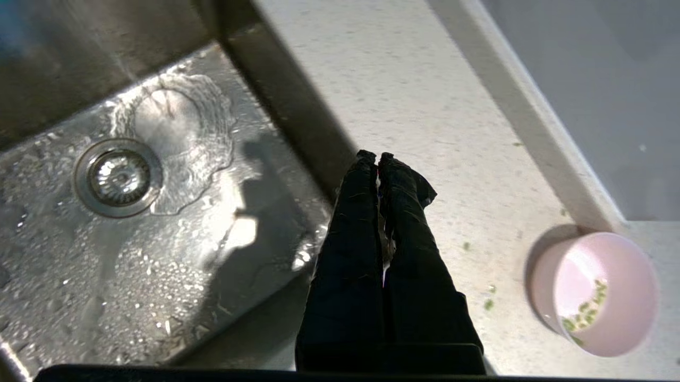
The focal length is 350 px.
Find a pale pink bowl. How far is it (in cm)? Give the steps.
Position in the image: (601, 256)
Edges: (566, 337), (630, 241)
Span in pixels = √((630 − 566)² + (337 − 241)²) = 115 px
Physical span ≈ 12.1 cm
Distance from the camera = focal length × physical span ÷ span in pixels = 350 × 12.1 ÷ 115 = 36.8 cm
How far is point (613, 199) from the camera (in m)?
0.336
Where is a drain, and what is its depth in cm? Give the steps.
Position in the image: (119, 173)
Edges: (118, 139), (118, 217)
Span in pixels = 217 − 139 = 78 px
Physical span ≈ 11.0 cm
Distance from the camera = focal length × physical span ÷ span in pixels = 350 × 11.0 ÷ 78 = 49.4 cm
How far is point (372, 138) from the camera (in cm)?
34.5
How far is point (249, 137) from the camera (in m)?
0.521
